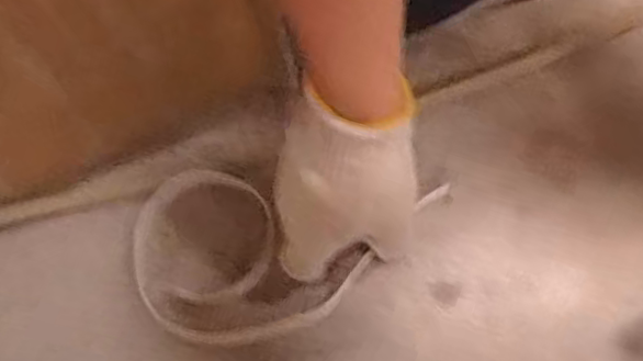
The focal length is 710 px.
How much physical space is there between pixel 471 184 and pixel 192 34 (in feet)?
0.741

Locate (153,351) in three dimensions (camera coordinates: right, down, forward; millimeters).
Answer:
(-119, 123, 509)

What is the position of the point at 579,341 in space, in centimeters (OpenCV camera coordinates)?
(17.9, 11.1, 46.6)

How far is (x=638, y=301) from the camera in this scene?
0.471m

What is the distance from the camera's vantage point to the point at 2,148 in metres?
0.505

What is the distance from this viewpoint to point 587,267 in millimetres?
490

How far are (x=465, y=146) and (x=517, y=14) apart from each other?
5.20 inches

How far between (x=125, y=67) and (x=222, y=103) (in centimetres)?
8.1

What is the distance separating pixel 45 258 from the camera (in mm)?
554

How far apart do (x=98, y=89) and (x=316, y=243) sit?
0.181 meters

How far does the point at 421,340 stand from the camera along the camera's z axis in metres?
0.485

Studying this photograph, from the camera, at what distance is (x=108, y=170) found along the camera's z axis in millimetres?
553

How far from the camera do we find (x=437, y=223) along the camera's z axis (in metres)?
0.520

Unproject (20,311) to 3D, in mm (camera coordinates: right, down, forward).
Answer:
(-220, 98, 539)

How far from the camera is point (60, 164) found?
535 millimetres

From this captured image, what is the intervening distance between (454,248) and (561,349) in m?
0.103

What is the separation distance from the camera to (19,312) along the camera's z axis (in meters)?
0.537
